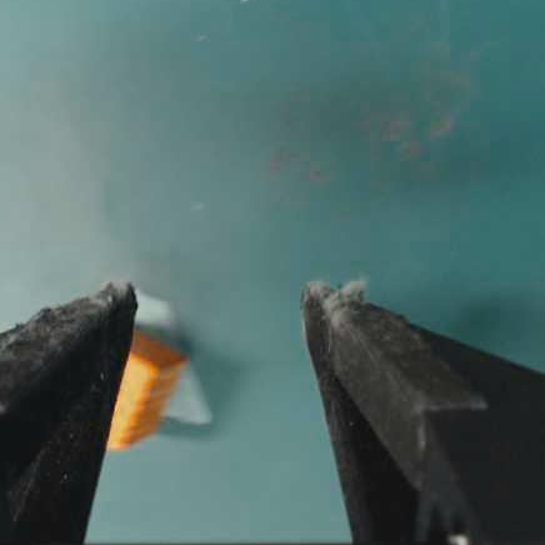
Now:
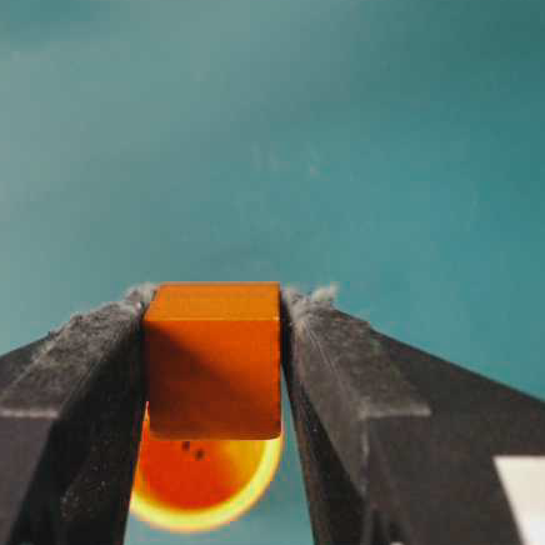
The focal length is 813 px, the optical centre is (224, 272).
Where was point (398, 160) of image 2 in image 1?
out of view
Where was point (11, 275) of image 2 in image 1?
out of view
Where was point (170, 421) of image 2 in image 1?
moved
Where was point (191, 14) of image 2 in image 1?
out of view
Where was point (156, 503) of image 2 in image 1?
out of view
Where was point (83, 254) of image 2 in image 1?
out of view
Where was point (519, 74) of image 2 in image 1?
out of view
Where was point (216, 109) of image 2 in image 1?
out of view
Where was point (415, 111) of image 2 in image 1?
out of view
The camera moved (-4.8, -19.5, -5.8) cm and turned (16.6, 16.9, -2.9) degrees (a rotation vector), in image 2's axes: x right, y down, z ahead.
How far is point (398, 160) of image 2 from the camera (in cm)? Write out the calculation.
Same point in image 1: out of view, so can't triangulate
Depth by eye: about 34.8 cm
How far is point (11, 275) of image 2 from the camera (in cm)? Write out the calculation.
Same point in image 1: out of view, so can't triangulate
Depth by eye: about 33.0 cm
